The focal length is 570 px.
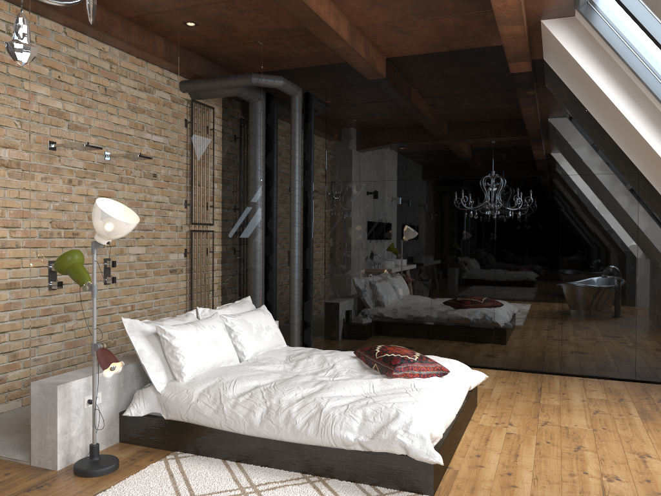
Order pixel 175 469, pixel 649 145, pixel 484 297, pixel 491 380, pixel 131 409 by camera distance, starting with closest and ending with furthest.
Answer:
pixel 175 469 < pixel 131 409 < pixel 649 145 < pixel 491 380 < pixel 484 297

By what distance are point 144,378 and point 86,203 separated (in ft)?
4.15

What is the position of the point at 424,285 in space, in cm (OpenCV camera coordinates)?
(103, 41, 626)

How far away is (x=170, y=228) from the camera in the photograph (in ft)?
15.0

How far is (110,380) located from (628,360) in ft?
15.4

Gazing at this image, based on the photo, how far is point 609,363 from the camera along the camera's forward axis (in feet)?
18.4

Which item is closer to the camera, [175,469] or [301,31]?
[175,469]

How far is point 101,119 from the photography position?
387cm

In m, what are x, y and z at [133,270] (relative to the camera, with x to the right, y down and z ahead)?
(-1.44, 0.16, 4.18)

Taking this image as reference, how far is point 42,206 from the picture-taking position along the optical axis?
3.43 meters

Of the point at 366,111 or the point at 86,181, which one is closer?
the point at 86,181

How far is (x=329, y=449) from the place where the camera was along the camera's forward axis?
3223 millimetres

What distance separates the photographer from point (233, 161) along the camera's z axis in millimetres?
5456

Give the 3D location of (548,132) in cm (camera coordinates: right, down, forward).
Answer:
(220, -116, 577)

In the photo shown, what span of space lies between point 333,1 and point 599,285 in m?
3.67

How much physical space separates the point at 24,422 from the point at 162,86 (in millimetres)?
2704

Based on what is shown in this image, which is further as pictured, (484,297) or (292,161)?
(292,161)

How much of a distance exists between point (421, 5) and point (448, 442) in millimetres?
3583

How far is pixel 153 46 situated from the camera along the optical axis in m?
4.36

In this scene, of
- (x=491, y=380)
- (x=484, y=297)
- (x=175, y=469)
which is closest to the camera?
(x=175, y=469)

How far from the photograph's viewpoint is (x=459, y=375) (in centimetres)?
422

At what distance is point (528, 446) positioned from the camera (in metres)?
3.76

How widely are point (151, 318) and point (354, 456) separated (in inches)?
79.5
